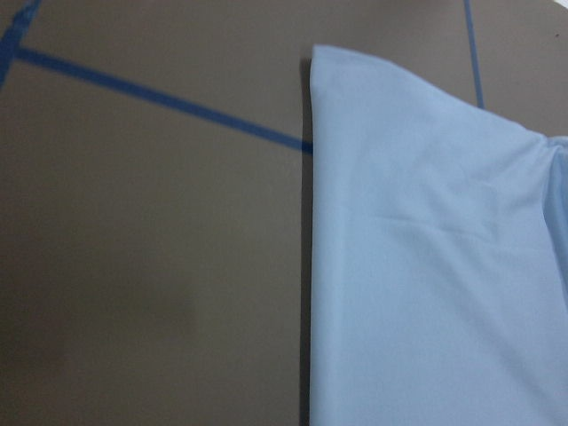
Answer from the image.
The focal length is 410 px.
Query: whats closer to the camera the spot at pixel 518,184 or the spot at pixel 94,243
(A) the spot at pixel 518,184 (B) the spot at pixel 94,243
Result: (B)
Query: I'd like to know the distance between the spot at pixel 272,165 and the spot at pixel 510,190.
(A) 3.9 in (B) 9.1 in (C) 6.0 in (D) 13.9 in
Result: (B)
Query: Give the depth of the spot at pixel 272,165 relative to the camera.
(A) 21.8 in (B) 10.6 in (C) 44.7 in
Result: (B)
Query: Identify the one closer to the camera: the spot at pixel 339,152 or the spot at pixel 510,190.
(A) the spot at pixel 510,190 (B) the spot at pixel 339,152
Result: (B)
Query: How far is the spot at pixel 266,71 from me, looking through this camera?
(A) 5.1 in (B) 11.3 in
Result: (B)
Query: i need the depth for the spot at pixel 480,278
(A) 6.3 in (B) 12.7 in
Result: (B)
